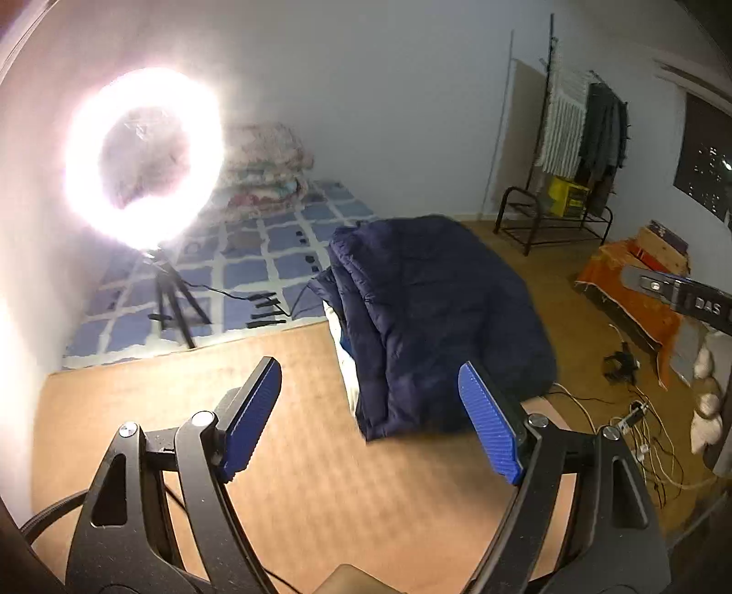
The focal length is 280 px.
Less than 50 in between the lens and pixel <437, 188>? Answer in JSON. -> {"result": false}
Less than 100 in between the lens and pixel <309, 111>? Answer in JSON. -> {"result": true}
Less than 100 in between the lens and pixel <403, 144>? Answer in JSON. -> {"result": true}
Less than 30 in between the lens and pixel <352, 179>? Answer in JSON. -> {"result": false}
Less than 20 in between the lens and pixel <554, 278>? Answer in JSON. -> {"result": false}
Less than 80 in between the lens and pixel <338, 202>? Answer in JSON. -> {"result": true}
